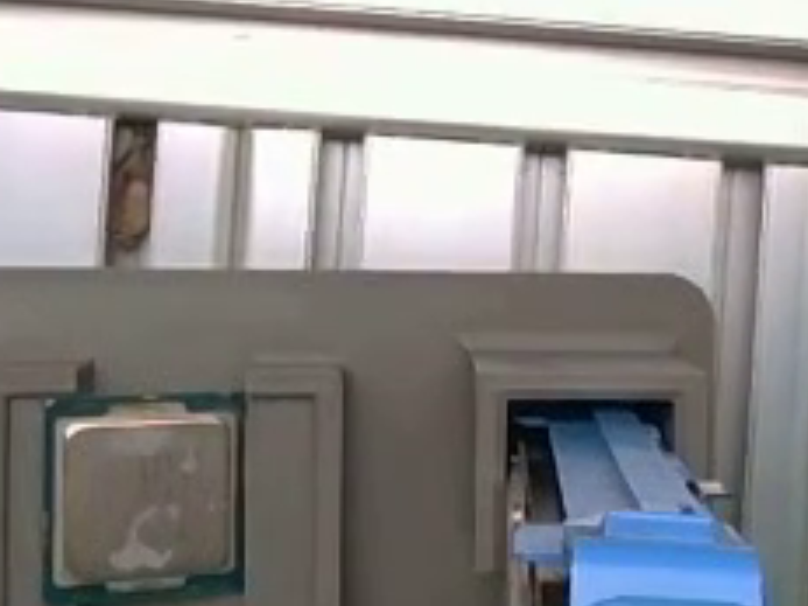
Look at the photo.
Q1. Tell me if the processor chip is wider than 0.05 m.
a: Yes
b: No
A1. b: No

